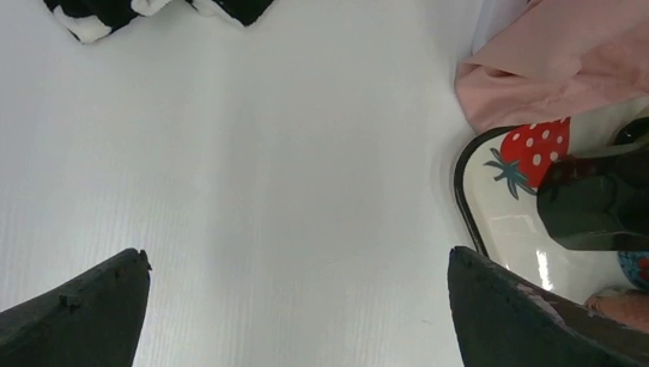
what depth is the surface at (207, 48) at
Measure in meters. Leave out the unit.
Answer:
0.396
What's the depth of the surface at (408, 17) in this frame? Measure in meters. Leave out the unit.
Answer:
0.431
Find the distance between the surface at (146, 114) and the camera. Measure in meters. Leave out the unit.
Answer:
0.382
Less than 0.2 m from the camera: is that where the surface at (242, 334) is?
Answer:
Nope
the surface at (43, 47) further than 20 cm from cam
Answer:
Yep
